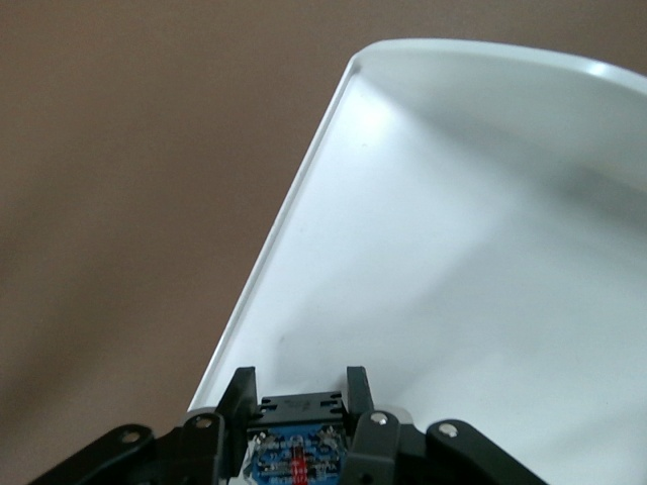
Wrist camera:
Looking through the camera, the tray floor seen at (x=455, y=263) is about 14.6 centimeters away.
The spot at (x=380, y=454) lies at roughly 9.5 centimeters from the camera.
Looking through the camera, the spot at (x=148, y=317) is about 33.6 centimeters away.
The spot at (x=255, y=456) has a depth from the camera of 12.8 centimeters.
Ranking the spot at (x=277, y=188) and the spot at (x=579, y=441) by depth, the farther comes out as the spot at (x=277, y=188).
The distance from the camera to the spot at (x=74, y=301) is 34.0 centimeters.
